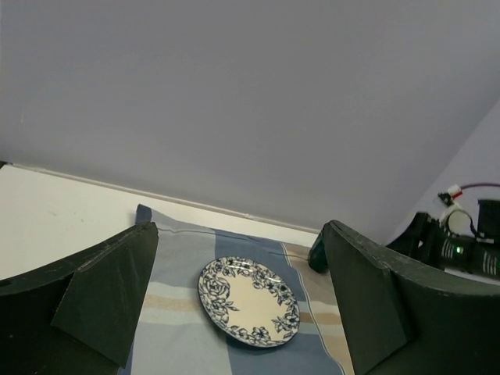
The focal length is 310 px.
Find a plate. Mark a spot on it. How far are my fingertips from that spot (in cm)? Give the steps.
Where the fingertips would meet: pixel (240, 225), depth ≈ 14.9 cm
Plate: pixel (248, 300), depth ≈ 60.7 cm
Forward = object depth - fingertip depth = 60.7 - 14.9 = 45.8 cm
Right of the fingertips ≈ -0.1 cm
Down from the fingertips ≈ 20.0 cm
Distance = √(forward² + right² + down²) = √(45.8² + (-0.1)² + 20.0²) = 50.0 cm
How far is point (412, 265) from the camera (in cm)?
8.8
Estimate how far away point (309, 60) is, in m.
0.69
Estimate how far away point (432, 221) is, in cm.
50.9
